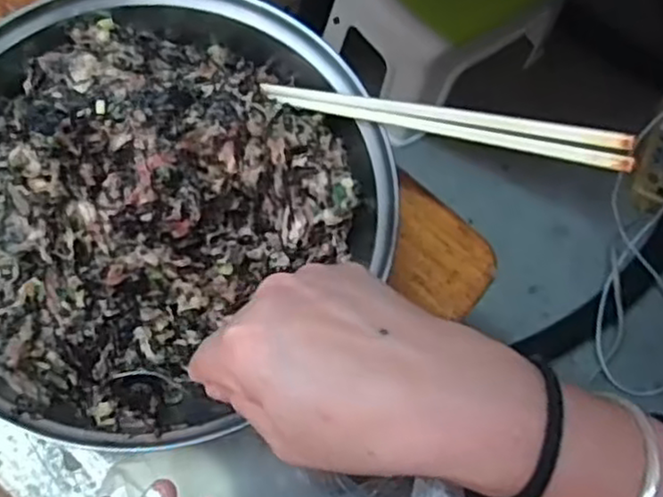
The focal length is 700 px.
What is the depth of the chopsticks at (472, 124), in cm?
37.9
